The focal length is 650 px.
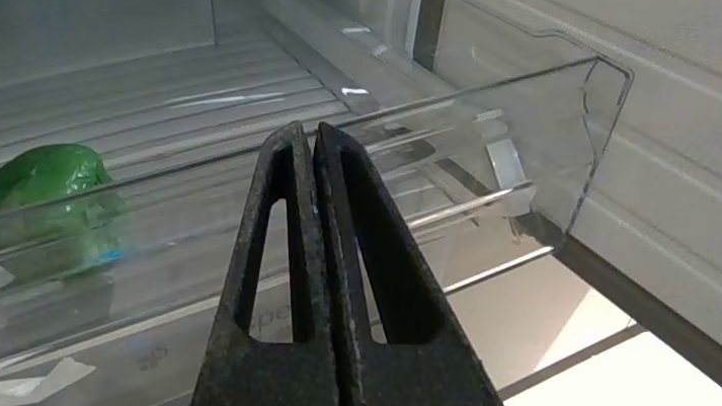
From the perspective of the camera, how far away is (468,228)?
395 millimetres

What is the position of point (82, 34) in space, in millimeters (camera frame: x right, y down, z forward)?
(-240, -145, 524)

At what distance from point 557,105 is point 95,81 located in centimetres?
36.3

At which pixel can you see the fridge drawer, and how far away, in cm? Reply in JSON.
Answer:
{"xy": [173, 203], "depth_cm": 25.7}

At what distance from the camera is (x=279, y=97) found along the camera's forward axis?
21.49 inches

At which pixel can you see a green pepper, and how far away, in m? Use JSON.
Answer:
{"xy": [52, 216], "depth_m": 0.226}

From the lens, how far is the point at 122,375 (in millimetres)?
294

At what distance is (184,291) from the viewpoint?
0.287m

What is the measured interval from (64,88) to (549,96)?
37.6cm

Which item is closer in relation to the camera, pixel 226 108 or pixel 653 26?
pixel 653 26

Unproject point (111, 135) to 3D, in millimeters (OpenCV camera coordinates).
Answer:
(-196, -53, 485)

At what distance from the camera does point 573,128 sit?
39.8 centimetres

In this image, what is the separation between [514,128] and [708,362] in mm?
184

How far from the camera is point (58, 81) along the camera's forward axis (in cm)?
51.3

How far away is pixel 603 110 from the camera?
39.5cm

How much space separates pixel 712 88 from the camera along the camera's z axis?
1.195 ft

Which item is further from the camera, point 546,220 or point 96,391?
point 546,220

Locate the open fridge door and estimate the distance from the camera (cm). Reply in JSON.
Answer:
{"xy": [698, 31], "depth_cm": 36.0}

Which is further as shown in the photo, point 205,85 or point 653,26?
point 205,85

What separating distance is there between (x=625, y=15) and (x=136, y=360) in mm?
321
